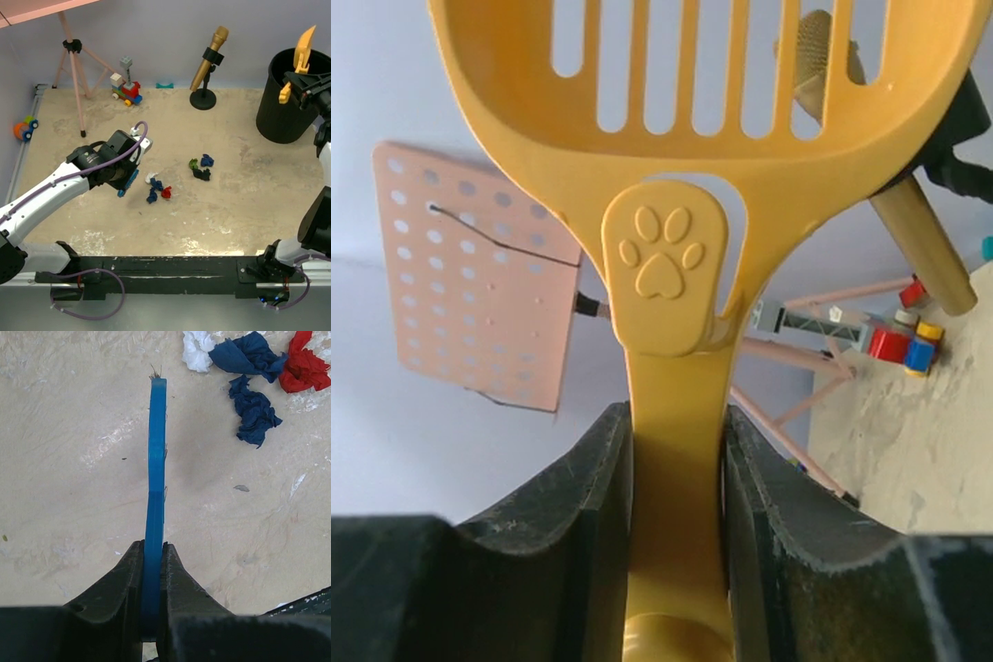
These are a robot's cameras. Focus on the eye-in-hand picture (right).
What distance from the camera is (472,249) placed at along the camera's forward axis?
0.751 meters

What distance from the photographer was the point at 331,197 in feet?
2.832

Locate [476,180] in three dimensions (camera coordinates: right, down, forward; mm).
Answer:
(-209, -170, 686)

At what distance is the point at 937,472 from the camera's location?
2.076 ft

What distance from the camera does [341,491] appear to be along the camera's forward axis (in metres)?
0.959

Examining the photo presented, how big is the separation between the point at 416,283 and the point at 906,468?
675 millimetres

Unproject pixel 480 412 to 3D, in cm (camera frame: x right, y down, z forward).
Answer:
(-30.5, 13.9, 102.0)

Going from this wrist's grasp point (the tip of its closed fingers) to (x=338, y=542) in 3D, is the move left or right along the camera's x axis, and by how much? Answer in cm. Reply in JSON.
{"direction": "left", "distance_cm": 2.5}

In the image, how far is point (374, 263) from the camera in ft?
3.367

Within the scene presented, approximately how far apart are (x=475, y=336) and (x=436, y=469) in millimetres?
278

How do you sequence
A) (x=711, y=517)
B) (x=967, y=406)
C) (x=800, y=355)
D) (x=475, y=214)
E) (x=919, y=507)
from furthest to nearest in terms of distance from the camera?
(x=800, y=355)
(x=475, y=214)
(x=919, y=507)
(x=967, y=406)
(x=711, y=517)

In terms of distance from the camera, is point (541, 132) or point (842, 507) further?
point (541, 132)

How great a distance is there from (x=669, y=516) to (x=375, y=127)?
720 mm

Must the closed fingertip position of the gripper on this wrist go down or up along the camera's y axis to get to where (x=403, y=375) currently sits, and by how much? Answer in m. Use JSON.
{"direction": "down", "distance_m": 0.047}

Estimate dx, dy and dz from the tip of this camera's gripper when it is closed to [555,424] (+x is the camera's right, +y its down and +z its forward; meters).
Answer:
(-0.186, 0.132, 0.885)

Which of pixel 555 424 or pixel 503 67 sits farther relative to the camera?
pixel 555 424

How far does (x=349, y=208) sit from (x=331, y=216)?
0.057m

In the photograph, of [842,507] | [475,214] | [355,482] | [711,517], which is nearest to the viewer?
[842,507]

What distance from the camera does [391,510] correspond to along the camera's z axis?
0.960 metres

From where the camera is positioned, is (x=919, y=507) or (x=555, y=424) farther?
(x=555, y=424)

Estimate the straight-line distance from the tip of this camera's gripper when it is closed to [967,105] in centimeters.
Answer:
33.3

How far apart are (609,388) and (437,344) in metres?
0.305

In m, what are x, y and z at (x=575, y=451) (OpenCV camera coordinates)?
(-0.018, 0.025, 0.123)

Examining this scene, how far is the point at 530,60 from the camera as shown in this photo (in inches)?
5.18

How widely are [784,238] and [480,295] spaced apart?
2.410 feet

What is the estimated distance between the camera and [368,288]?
1057 millimetres

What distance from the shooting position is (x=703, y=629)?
12.4cm
